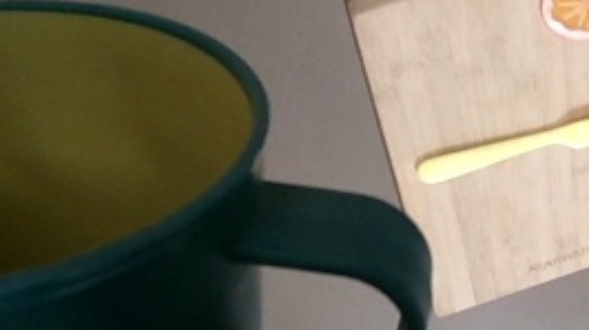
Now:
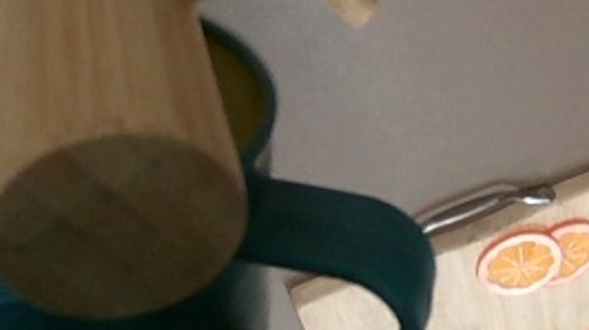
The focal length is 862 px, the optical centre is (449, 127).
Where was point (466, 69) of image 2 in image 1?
out of view
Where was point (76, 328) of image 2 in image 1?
on the gripper
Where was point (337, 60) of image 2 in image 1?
out of view
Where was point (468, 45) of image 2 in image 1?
out of view
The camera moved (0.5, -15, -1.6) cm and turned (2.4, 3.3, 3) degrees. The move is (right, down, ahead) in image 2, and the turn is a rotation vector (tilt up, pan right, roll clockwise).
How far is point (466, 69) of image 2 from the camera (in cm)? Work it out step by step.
Match in image 1: out of view, so can't triangulate
Estimated depth ≈ 47.3 cm
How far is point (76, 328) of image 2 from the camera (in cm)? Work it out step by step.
Match in image 1: it moves with the camera, so can't triangulate
Estimated depth ≈ 9.9 cm
